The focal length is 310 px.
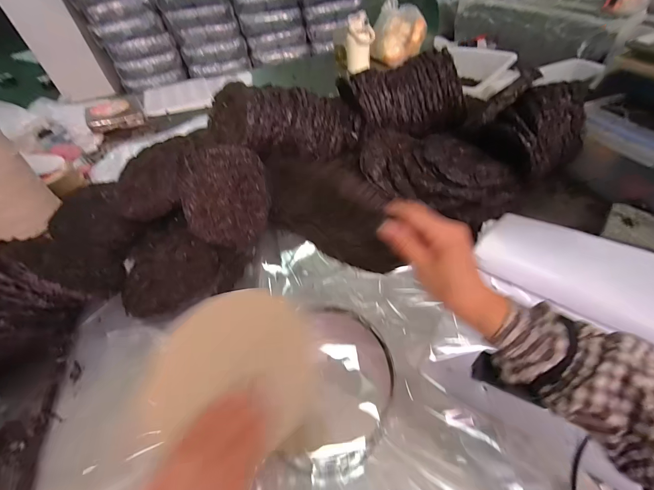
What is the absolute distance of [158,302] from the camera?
1.903 ft

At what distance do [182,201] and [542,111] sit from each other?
31.36 inches

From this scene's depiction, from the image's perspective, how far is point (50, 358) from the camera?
54.0cm

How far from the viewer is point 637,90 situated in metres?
0.681

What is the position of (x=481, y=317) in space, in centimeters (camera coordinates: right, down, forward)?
(14.5, 6.8, 29.1)

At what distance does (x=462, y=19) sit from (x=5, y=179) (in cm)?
180.6

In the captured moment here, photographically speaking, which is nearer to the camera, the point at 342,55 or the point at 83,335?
the point at 83,335

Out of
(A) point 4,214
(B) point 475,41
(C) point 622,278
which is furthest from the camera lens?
(B) point 475,41

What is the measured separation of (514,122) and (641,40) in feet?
0.901

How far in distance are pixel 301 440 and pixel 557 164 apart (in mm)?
794

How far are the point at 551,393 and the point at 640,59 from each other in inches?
32.44

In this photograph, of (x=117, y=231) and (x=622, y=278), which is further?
(x=117, y=231)

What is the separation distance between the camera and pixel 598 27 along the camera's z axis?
98.3cm

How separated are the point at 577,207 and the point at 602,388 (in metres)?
0.611

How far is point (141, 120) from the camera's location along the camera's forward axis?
1.210 meters

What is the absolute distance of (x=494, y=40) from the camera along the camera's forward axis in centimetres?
130.0

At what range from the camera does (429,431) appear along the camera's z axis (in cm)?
43.3

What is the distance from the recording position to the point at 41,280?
0.507 meters

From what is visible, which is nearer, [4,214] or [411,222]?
[411,222]

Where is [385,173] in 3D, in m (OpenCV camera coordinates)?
(0.132, -0.163, 0.695)

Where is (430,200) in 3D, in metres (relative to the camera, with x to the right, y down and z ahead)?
(0.223, -0.097, 0.666)

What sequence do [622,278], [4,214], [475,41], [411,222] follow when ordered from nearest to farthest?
[411,222], [622,278], [4,214], [475,41]

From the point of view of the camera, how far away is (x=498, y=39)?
1289 millimetres
